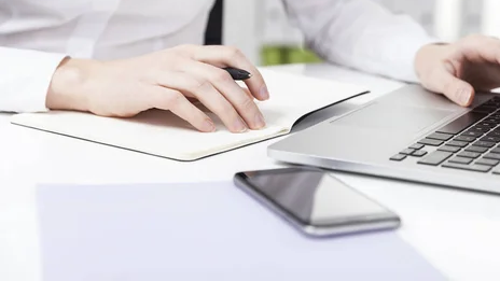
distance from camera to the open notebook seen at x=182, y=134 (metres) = 1.02
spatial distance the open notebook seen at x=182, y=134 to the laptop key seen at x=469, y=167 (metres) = 0.25
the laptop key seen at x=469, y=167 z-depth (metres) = 0.90
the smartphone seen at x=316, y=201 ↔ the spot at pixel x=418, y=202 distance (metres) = 0.08
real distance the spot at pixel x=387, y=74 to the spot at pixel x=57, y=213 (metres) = 0.60
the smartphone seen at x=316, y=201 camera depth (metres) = 0.83
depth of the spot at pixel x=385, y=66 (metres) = 1.37
